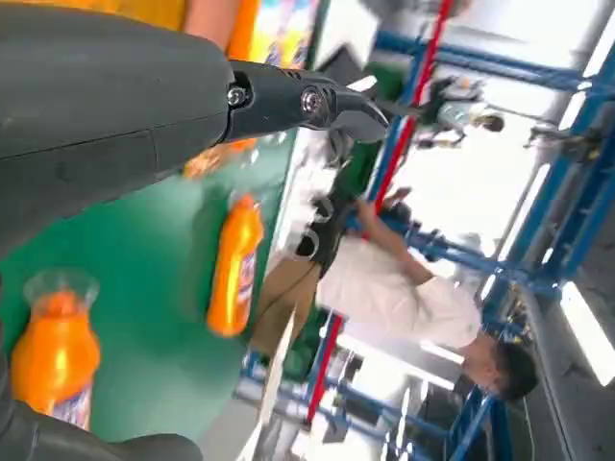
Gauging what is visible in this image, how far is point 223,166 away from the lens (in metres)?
0.671

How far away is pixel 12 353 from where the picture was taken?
365mm

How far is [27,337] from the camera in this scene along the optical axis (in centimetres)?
36.3

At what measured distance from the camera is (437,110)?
3.535 m

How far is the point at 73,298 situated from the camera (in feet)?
1.281

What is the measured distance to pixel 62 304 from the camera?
0.379 meters

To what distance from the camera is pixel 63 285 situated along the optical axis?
389mm
